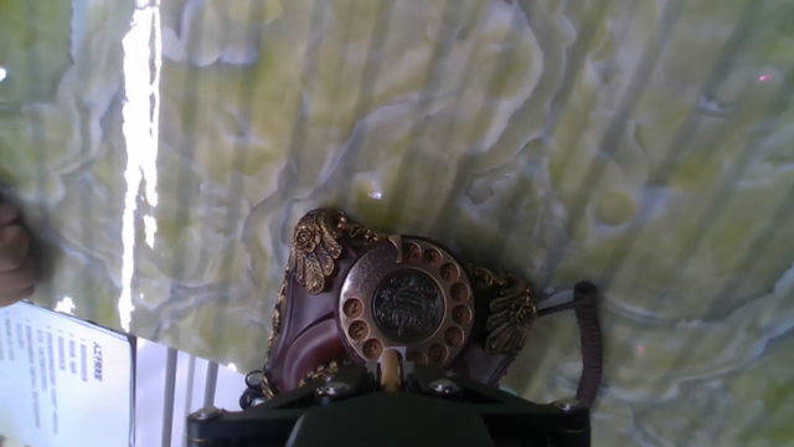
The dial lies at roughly 33.9 cm from the camera.
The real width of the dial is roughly 8.1 cm.
